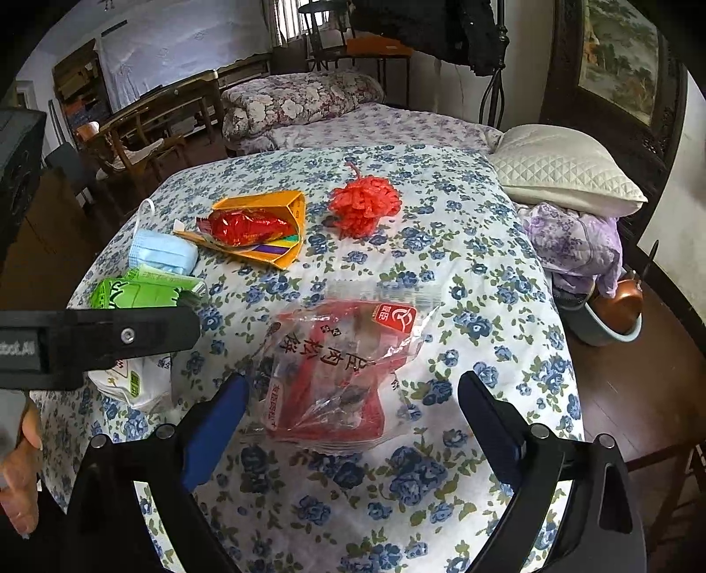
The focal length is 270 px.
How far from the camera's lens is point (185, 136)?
2289mm

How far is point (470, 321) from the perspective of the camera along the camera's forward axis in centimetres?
14.8

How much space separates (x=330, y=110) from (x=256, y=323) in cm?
132.9

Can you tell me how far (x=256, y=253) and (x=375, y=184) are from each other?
0.103 metres

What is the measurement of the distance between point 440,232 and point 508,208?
0.094 m

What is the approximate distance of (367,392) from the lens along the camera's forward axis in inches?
4.88

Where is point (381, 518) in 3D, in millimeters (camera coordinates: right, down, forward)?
(12, 95, 90)

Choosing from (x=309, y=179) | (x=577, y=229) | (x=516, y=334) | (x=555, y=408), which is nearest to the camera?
(x=555, y=408)

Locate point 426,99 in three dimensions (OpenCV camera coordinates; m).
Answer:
(0.421, -1.181, 1.232)

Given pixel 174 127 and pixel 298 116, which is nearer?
pixel 298 116

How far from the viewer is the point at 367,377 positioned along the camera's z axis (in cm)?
12.6

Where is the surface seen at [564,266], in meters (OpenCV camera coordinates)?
(0.346, -0.056, 0.347)

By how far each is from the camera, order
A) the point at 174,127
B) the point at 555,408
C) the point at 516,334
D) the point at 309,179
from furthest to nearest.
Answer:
1. the point at 174,127
2. the point at 309,179
3. the point at 516,334
4. the point at 555,408

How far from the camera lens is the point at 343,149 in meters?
0.317

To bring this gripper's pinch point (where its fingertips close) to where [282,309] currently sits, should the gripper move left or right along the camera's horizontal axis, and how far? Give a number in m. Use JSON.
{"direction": "left", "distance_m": 0.045}

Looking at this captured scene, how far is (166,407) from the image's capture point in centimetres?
11.8

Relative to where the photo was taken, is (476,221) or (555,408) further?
(476,221)

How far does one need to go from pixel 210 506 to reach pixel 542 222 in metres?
0.522

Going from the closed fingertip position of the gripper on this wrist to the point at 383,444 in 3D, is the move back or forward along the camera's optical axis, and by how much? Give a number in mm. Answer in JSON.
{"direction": "back", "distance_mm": 18}

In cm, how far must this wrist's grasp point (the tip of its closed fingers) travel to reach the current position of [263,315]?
7.1

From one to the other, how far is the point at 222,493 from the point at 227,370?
2.74 inches

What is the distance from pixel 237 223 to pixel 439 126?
3.607 feet

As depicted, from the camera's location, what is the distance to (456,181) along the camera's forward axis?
0.247 metres

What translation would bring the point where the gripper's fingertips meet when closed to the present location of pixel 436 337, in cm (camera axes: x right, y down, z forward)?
(4.4, -1.6, 1.5)

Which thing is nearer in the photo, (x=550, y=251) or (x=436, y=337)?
(x=436, y=337)

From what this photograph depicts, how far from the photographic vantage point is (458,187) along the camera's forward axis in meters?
0.240

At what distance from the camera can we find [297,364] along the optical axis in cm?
13.2
